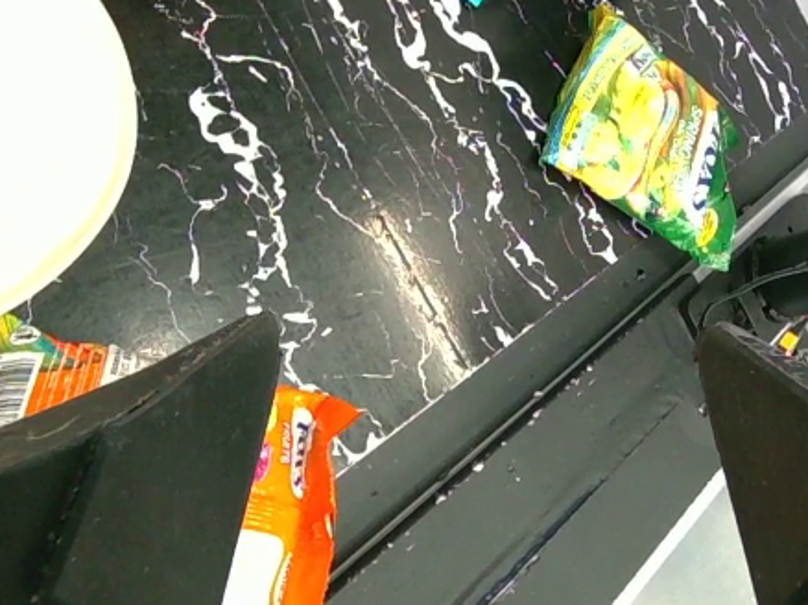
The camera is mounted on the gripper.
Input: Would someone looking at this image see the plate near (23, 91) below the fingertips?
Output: no
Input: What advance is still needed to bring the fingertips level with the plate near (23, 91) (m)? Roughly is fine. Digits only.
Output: 0.17
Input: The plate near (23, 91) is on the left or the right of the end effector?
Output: left
